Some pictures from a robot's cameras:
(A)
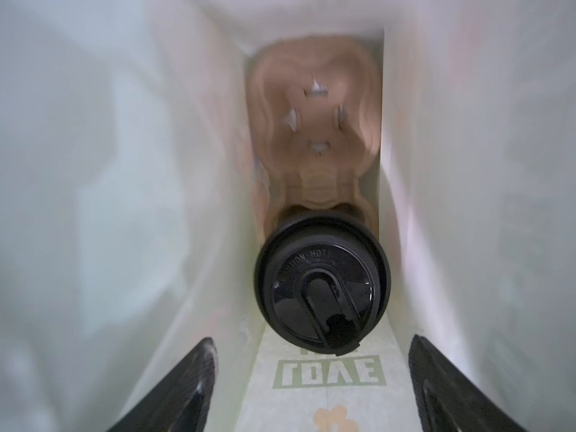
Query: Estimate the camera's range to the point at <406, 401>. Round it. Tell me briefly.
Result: Roughly 8 centimeters.
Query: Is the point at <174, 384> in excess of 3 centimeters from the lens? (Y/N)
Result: Y
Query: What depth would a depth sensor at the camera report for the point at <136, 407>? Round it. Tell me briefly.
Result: Approximately 6 centimeters.
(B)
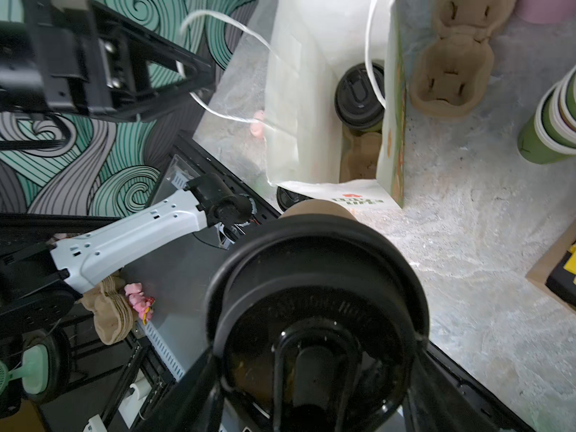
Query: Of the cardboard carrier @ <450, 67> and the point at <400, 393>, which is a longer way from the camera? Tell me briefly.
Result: The cardboard carrier @ <450, 67> sits farther back.
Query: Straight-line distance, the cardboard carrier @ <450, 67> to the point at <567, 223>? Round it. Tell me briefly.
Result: I get 28 centimeters.
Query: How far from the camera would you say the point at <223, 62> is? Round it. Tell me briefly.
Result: Around 69 centimeters.
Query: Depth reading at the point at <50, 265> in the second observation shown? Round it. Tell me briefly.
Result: 36 centimeters.
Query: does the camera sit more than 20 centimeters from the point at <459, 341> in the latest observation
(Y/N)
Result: Y
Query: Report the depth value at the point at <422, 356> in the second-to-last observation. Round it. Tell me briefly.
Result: Roughly 7 centimeters from the viewpoint.
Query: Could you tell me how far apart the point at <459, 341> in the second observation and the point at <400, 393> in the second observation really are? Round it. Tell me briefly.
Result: It comes to 41 centimeters.
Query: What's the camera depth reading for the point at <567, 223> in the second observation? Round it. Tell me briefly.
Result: Depth: 31 centimeters.
